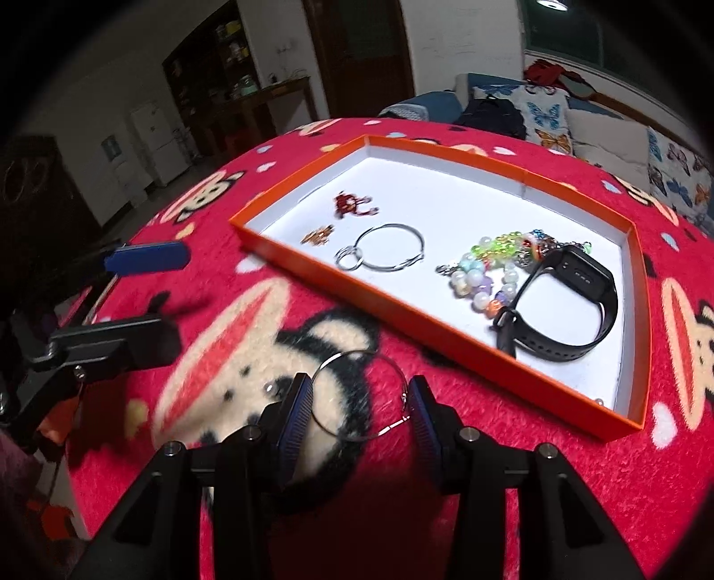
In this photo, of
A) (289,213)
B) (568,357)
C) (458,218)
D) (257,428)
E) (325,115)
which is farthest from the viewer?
(325,115)

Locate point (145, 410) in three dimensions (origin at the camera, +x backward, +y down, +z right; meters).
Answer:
(-0.137, 0.070, -0.146)

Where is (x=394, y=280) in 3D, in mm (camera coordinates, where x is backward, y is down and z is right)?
(-169, -18, 22)

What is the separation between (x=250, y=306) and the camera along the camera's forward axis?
17.7cm

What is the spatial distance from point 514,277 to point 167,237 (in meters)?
0.384

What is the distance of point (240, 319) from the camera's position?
0.564 ft

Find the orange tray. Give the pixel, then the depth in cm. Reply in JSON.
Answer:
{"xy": [285, 251], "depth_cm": 16.5}

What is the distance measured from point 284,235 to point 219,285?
0.067 m

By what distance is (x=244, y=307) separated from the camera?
0.178 m

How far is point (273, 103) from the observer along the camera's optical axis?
2.181 m

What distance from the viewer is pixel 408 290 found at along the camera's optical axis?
163 millimetres

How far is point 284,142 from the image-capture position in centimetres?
43.8

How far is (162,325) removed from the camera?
0.071m

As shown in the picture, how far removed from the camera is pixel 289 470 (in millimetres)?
79

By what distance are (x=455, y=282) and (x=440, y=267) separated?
0.74 inches

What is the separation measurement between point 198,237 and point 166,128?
4392 millimetres

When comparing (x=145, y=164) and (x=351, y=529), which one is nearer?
(x=351, y=529)

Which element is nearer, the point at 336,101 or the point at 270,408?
the point at 270,408
